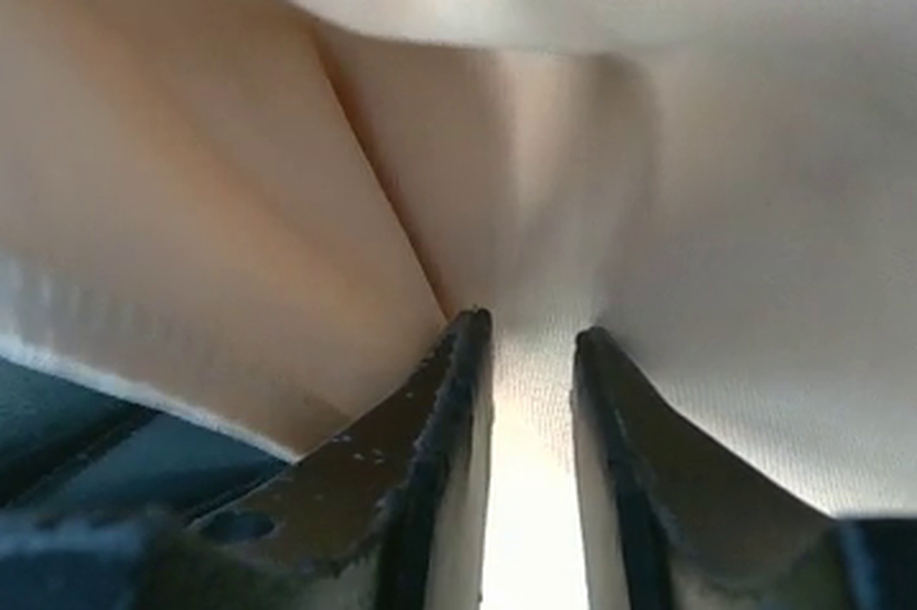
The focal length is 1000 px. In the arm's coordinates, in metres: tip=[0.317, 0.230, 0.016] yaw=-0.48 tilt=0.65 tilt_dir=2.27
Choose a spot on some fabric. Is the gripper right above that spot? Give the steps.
Fabric: at (180, 47)
Going straight down, the gripper lands at: (522, 342)
Error right in the image ~ -0.033 m
Error up in the image ~ 0.048 m
Image right, in the arm's axes = (cos(yaw), sin(yaw)) = (cos(-0.48), sin(-0.48)) = (0.887, -0.462)
Image up, in the arm's axes = (-sin(yaw), cos(yaw)) = (0.462, 0.887)
Move = error right * image right + error up * image up = -0.033 * (0.887, -0.462) + 0.048 * (0.462, 0.887) = (-0.007, 0.058) m
New position = tip + move = (0.317, 0.230) + (-0.007, 0.058) = (0.310, 0.288) m
Distance to move = sqrt((-0.007)**2 + 0.058**2) = 0.058 m
Lined up (within 0.02 m)? 0.058 >= 0.02, so no
